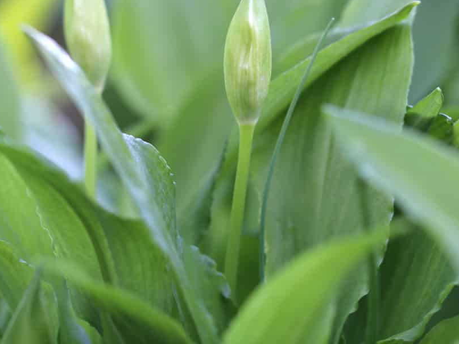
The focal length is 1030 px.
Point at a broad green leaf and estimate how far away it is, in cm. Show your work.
Pixel: (324, 162)
Opposite edges: (271, 274), (393, 27)
Size in pixels = √((393 - 271)² + (274 - 27)²) = 275 px
Physical size ≈ 5.8 cm
Depth = focal length · physical size / size in pixels = 1030 · 5.8 / 275 = 21.7 cm
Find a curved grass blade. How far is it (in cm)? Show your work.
Pixel: (280, 143)
Opposite edges: (261, 280), (331, 20)
Size in pixels = √((331 - 261)² + (280 - 20)²) = 269 px
Physical size ≈ 5.2 cm
Depth = focal length · physical size / size in pixels = 1030 · 5.2 / 269 = 19.9 cm
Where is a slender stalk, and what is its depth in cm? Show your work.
Pixel: (238, 203)
Opposite edges: (231, 287), (247, 125)
Size in pixels = √((247 - 231)² + (287 - 125)²) = 163 px
Physical size ≈ 3.3 cm
Depth = focal length · physical size / size in pixels = 1030 · 3.3 / 163 = 20.9 cm
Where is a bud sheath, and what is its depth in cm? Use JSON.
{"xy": [249, 55], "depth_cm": 19.3}
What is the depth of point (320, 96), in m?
0.23
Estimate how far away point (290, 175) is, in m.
0.22
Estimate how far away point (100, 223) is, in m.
0.19
